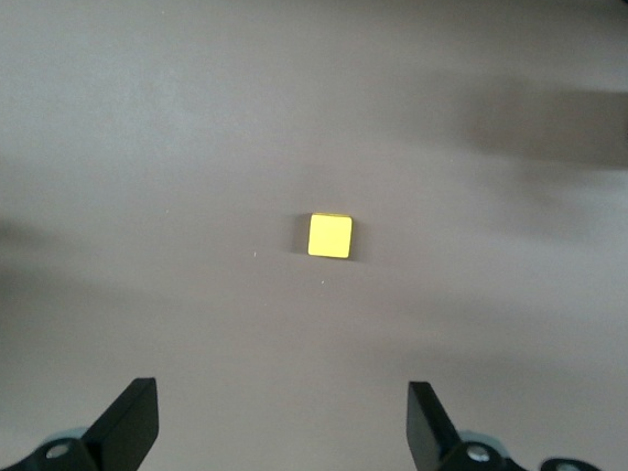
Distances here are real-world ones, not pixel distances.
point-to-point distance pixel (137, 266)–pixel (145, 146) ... 16.2 centimetres
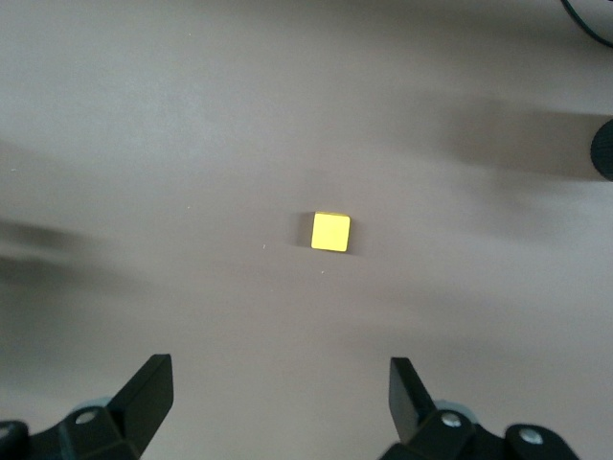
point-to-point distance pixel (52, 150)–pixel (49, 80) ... 10.4 centimetres
